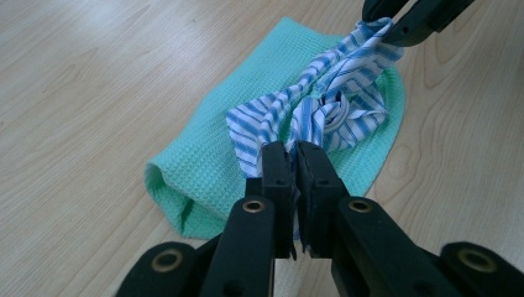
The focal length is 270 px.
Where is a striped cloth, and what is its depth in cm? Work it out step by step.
Position in the image: (326, 111)
Edge pixels: (240, 163), (402, 52)
Size in pixels = √((402 - 240)² + (163 - 52)²) = 196 px
Actual size ≈ 11.0 cm
Distance from the camera = focal length × actual size / size in pixels = 270 × 11.0 / 196 = 15.2 cm
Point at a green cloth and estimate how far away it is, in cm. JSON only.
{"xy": [195, 182], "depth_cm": 14.9}
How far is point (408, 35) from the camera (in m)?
0.131
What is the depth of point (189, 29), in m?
0.252
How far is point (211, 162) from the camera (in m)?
0.153
